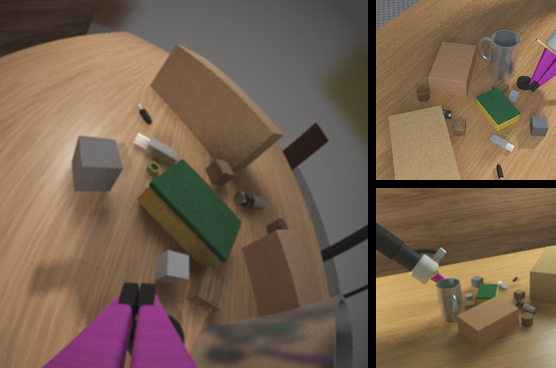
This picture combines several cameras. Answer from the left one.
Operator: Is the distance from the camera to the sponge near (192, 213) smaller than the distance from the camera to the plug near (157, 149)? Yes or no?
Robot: Yes
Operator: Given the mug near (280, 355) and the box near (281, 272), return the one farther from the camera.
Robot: The box
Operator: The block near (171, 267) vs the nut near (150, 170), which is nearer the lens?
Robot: The block
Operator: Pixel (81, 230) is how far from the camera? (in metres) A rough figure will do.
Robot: 0.12 metres
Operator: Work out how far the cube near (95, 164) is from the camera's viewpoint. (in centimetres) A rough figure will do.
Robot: 12 centimetres
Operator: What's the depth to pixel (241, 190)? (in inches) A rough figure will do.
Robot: 12 inches
